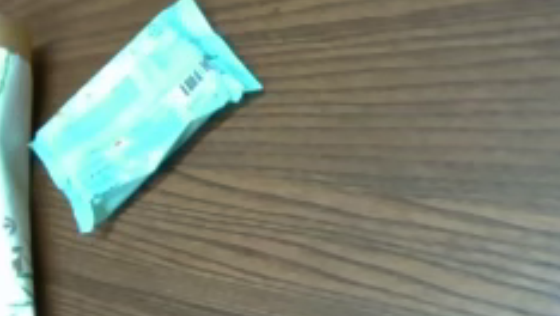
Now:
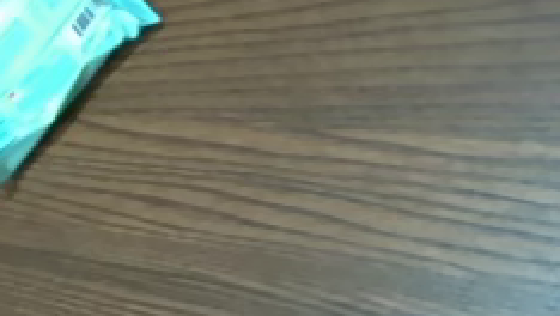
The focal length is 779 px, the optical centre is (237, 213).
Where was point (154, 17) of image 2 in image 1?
[256, 85]
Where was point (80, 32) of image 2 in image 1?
[187, 92]
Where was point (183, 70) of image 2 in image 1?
[279, 134]
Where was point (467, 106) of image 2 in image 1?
[548, 186]
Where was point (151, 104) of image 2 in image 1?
[247, 162]
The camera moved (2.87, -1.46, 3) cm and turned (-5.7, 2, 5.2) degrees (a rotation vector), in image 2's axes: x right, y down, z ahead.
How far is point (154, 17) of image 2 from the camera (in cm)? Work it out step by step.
Match in image 1: (256, 85)
Lens distortion: small
With the camera's turn undone = (256, 85) rotated by (5.7, -2, -5.2) degrees = (213, 4)
Disparity in x = 213 - 154 = 59 px
Pixels from centre = 213 - 237 = -24 px
Depth = (focal length × move right - pixels from centre × move ahead) / disparity = (779 × 2.87 - (-24) × 3) / 59 = (2235.73 - (-72)) / 59 = 2307.73 / 59 = 39.1 cm
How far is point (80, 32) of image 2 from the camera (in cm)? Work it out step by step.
Match in image 1: (187, 92)
Lens distortion: small
With the camera's turn undone = (187, 92) rotated by (5.7, -2, -5.2) degrees = (144, 17)
Disparity in x = 144 - 80 = 64 px
Pixels from centre = 144 - 237 = -93 px
Depth = (focal length × move right - pixels from centre × move ahead) / disparity = (779 × 2.87 - (-93) × 3) / 64 = (2235.73 - (-279)) / 64 = 2514.73 / 64 = 39.3 cm
